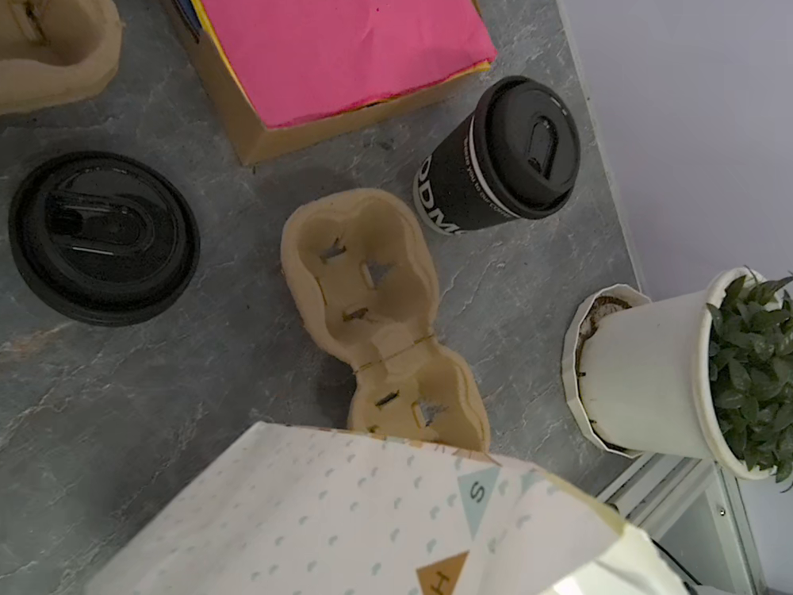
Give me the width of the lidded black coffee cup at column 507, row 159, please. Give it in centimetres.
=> 8.6 cm
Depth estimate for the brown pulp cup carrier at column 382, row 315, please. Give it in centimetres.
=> 37.2 cm
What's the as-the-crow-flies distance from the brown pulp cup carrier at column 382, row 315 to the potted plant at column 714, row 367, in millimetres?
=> 256 mm
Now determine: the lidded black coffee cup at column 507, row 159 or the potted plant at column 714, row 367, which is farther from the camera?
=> The potted plant
